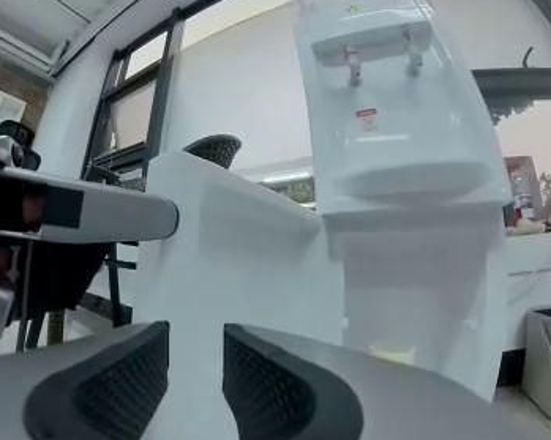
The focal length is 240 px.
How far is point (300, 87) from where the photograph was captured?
46.99 inches

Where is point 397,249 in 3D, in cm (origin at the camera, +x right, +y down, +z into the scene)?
(17.5, 4.2, 34.6)

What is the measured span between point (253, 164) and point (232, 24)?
47.57 inches

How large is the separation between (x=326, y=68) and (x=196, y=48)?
166.0 centimetres

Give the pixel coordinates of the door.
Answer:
(232,240)

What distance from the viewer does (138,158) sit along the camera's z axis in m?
1.45

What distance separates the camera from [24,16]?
45.98 inches

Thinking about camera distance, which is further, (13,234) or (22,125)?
(22,125)

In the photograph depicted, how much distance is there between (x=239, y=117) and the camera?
4.219 feet

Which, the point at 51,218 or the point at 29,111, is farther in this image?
the point at 29,111

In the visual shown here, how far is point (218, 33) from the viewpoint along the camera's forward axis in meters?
1.50

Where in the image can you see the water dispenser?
(395, 164)

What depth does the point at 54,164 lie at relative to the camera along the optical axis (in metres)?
1.41

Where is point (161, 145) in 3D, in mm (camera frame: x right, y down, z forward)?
(-729, -499, 1406)

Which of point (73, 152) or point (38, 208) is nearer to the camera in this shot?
point (38, 208)

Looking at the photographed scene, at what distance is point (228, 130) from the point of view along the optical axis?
1.29m

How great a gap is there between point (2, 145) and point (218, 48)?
182.3cm

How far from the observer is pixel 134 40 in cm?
186.4

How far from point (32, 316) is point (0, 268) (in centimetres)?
4.2
